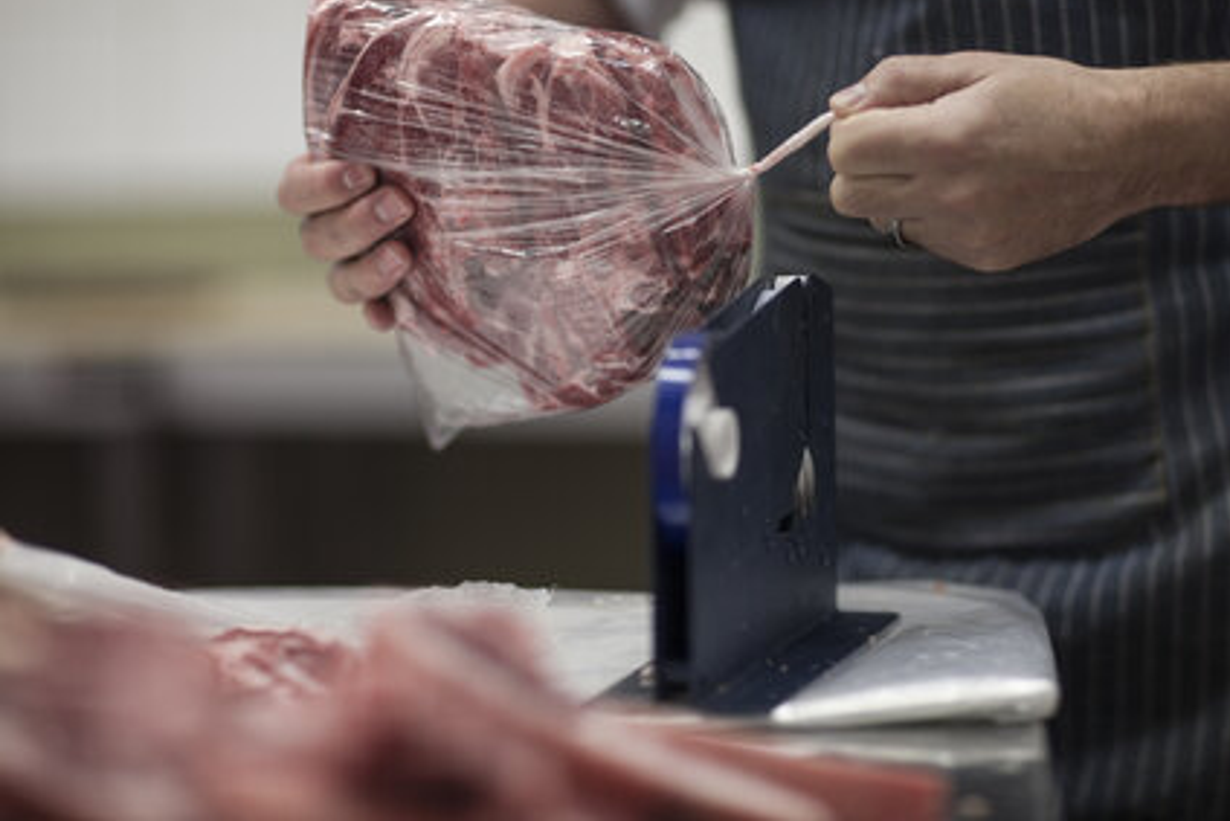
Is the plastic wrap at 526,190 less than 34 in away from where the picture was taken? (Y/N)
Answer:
N
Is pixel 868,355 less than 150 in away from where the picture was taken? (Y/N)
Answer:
Y
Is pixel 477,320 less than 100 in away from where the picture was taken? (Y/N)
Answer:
Y
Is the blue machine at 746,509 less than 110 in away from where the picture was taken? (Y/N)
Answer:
Y
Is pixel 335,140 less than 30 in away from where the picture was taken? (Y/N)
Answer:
N
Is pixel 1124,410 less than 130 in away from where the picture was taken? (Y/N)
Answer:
Y
